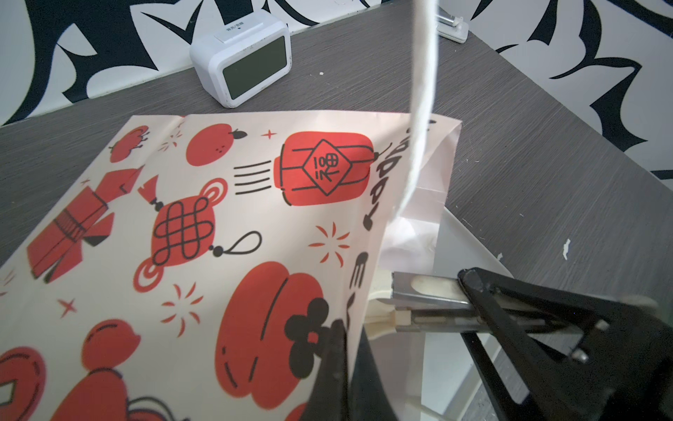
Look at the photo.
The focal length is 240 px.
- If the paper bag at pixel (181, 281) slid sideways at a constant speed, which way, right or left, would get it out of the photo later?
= right
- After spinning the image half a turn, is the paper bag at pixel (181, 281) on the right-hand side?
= yes
